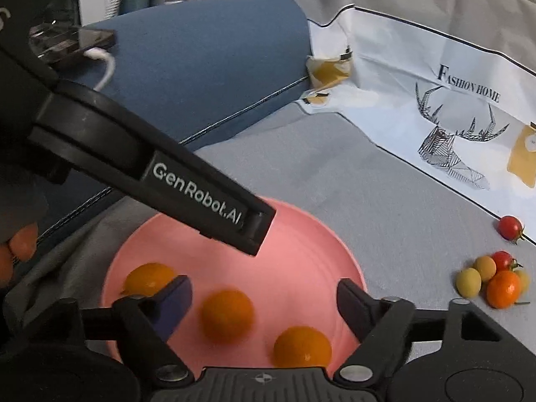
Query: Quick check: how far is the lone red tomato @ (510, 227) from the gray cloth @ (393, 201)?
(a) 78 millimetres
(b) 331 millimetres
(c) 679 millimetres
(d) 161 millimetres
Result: (d) 161 millimetres
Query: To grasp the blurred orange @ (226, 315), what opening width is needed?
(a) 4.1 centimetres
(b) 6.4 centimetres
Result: (a) 4.1 centimetres
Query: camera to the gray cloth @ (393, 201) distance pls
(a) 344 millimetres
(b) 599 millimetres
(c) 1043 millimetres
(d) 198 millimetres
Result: (a) 344 millimetres
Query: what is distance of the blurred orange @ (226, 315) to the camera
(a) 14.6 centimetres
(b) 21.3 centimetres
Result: (b) 21.3 centimetres
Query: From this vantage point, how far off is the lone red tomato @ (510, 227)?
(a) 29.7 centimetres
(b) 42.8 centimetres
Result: (a) 29.7 centimetres
